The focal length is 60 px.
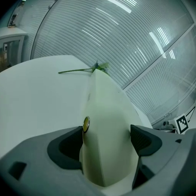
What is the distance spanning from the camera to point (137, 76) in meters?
0.42

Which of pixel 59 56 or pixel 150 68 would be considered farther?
pixel 150 68

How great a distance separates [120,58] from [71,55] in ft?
1.30

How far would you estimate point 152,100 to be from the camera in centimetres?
52.1

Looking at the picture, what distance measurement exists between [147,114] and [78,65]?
1.01 meters

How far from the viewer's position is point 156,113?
2.067 ft

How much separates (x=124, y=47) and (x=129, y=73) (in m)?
0.21

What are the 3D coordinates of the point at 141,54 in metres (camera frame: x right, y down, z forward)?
(0.337, -0.355, 0.314)

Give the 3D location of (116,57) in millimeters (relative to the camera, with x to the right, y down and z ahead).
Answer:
(135, -315, 373)

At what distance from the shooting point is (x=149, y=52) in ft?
0.94

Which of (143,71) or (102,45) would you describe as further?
(143,71)

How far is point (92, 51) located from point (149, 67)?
502 millimetres

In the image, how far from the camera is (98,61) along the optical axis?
0.41 meters

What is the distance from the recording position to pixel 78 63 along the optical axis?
0.34 m

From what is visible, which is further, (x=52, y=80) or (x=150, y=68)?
(x=150, y=68)

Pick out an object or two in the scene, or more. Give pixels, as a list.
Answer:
- folder (105, 107)

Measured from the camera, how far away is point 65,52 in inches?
15.24

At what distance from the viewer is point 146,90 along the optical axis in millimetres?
475
